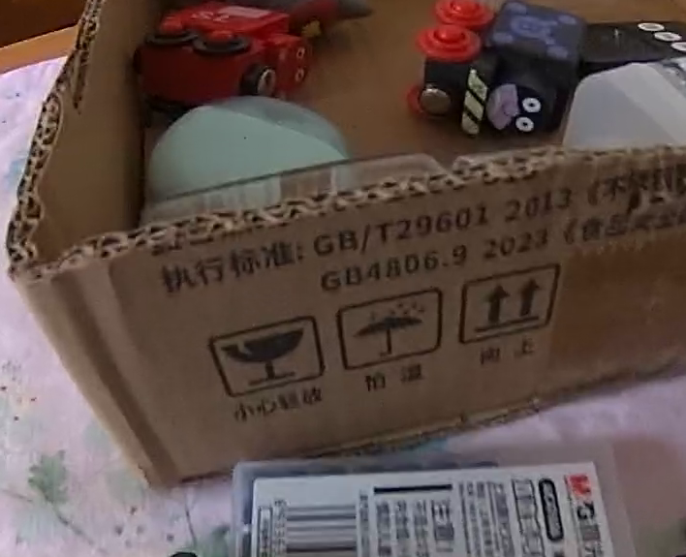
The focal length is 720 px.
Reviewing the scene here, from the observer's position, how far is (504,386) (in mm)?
161

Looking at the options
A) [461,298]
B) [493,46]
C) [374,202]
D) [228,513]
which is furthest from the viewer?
[493,46]

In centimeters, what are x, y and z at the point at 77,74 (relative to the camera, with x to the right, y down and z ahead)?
(-6.7, -5.2, 16.7)

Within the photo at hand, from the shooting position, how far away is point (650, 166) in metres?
0.12

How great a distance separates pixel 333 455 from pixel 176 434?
0.04 metres

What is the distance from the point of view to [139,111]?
231 millimetres

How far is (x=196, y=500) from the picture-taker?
0.534 feet

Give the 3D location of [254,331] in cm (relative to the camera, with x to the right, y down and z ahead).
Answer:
(-1.6, 0.9, 13.0)

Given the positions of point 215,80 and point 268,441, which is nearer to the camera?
point 268,441

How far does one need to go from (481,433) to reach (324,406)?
0.139 ft

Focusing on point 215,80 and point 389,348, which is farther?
point 215,80

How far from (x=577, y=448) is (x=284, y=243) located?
0.09m

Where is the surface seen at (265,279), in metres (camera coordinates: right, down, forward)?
(-0.013, 0.000, 0.122)

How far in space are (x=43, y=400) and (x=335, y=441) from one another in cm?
8.6

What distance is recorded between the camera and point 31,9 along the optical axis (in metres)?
0.95

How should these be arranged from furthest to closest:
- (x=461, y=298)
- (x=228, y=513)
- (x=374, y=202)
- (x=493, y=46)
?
1. (x=493, y=46)
2. (x=228, y=513)
3. (x=461, y=298)
4. (x=374, y=202)

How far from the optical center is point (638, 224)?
13.1cm

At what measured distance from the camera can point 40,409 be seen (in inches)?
7.30

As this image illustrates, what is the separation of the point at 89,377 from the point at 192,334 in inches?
0.88

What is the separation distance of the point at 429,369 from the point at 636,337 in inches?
2.01

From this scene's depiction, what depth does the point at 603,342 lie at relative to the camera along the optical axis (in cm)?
15.7

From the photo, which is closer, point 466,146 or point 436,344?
point 436,344

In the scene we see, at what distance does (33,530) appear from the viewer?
15.9 centimetres
